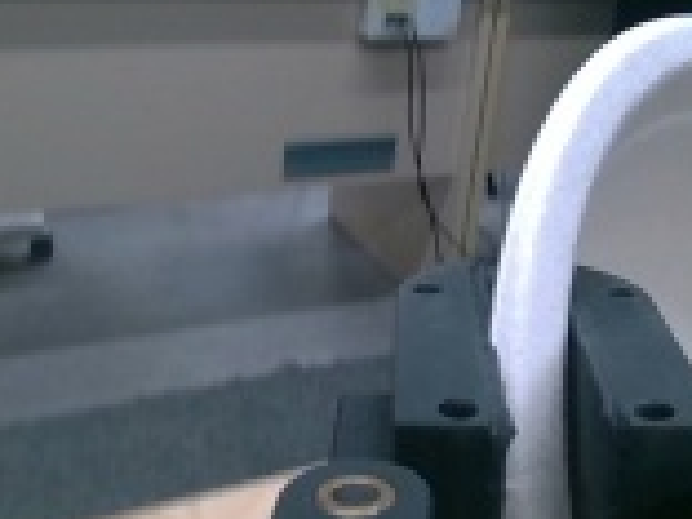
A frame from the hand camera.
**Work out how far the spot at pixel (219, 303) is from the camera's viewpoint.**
Depth: 6.5 feet.

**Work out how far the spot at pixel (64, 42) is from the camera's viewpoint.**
Depth: 4.7 feet.

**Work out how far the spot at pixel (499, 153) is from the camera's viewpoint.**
Depth: 6.0 feet.

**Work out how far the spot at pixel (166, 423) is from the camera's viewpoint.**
Depth: 5.2 feet.

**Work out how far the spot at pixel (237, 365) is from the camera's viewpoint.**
Depth: 5.8 feet.

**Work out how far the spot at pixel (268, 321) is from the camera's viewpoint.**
Depth: 6.3 feet.

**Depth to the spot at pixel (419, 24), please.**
Maybe 5.3 feet.

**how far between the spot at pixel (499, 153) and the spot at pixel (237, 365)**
About 2.1 feet, straight-line.

